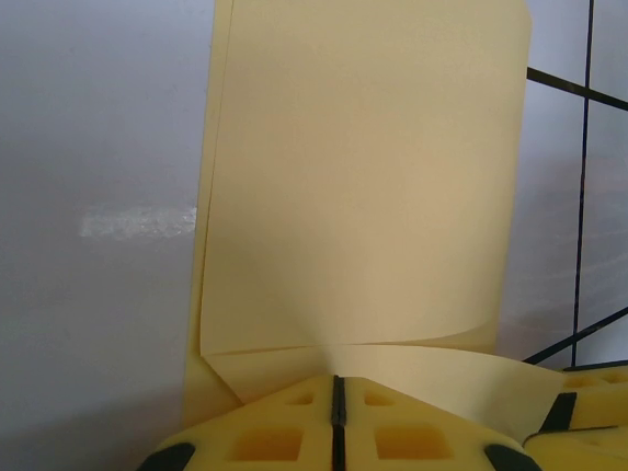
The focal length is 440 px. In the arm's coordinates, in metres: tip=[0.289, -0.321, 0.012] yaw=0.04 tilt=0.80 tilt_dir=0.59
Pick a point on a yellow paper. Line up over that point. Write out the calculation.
Yellow paper: at (504, 394)
Spot straight below the gripper: (328, 391)
Gap right in the picture ≈ 0.059 m
Gap up in the picture ≈ -0.015 m
Picture right, in the arm's axes = (cos(yaw), sin(yaw)) = (cos(0.04), sin(0.04)) = (0.999, 0.040)
Picture up, in the arm's axes = (-sin(yaw), cos(yaw)) = (-0.040, 0.999)
Move = gap right * picture right + gap up * picture up = 0.059 * (0.999, 0.040) + (-0.015) * (-0.040, 0.999) = (0.060, -0.013) m
Target = tip + move = (0.289, -0.321) + (0.060, -0.013) = (0.349, -0.334) m
Distance to move = sqrt(0.060^2 + (-0.013)^2) = 0.061 m
Lined up before moving (within 0.02 m)? 0.061 >= 0.02, so no
